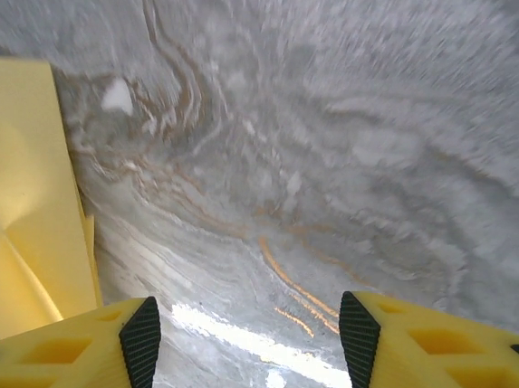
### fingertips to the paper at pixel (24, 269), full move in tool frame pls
left: 13.0 centimeters; down: 6.6 centimeters; forward: 9.5 centimeters

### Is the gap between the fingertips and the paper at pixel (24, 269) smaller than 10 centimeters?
nope

